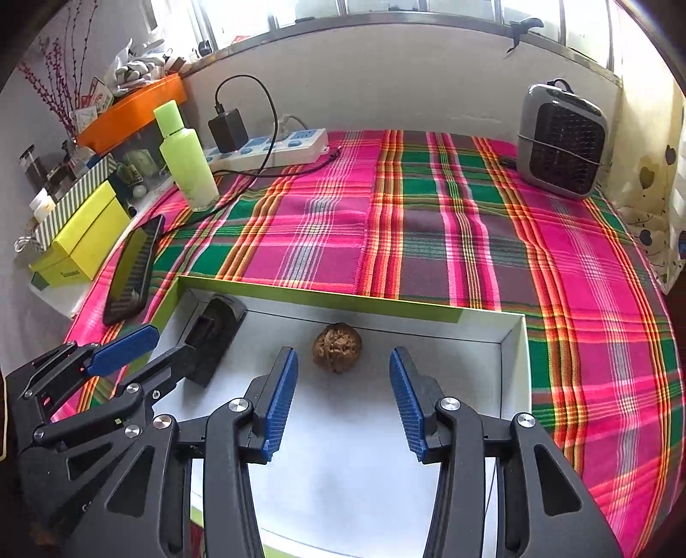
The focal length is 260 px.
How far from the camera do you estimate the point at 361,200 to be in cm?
25.8

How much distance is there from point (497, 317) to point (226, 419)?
5.35 inches

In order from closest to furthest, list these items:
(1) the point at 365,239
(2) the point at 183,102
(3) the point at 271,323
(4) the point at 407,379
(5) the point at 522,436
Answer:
(5) the point at 522,436 < (4) the point at 407,379 < (3) the point at 271,323 < (1) the point at 365,239 < (2) the point at 183,102

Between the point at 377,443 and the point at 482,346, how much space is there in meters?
0.088

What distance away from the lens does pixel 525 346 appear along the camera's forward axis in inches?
4.31

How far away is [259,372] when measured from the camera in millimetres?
162

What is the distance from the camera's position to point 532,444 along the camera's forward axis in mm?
52

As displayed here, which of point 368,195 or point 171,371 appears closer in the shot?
point 171,371

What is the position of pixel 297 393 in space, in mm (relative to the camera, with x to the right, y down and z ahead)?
(-26, 64, 150)

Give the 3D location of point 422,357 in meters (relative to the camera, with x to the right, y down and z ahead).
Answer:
(0.050, 0.042, 0.152)

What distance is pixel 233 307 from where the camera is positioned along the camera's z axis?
178 millimetres

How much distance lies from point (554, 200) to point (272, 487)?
38.5 cm

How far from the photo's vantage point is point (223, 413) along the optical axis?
7.2 cm

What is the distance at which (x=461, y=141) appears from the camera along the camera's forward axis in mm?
328

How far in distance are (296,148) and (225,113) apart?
0.479ft

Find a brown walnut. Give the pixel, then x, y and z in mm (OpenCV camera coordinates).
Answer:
(338, 347), at (-2, 32, 141)

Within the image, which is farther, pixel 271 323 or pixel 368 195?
pixel 368 195

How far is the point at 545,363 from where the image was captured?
132 mm
